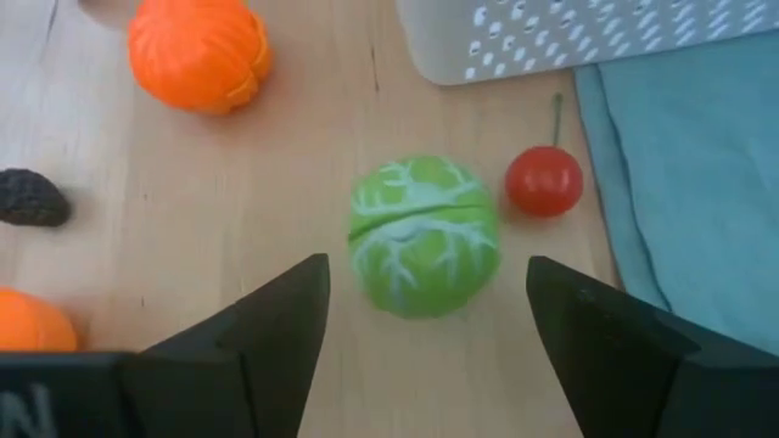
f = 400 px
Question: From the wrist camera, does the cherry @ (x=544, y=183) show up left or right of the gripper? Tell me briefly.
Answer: Right, that's it.

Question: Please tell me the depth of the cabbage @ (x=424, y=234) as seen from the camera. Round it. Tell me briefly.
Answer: It's about 4 inches away.

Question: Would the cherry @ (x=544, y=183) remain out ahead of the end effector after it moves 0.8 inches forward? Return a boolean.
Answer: True

